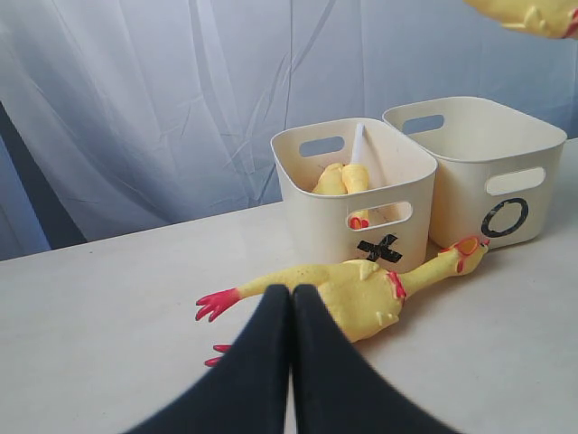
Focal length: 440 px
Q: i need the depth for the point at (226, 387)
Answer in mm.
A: It's about 70 mm away.
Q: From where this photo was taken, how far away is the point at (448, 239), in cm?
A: Depth: 60.3 cm.
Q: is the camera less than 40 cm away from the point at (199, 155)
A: no
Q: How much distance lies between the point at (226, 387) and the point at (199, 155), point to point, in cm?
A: About 84.8 cm apart.
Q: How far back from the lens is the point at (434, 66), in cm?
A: 89.2 cm, roughly.
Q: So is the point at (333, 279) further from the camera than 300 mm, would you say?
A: yes
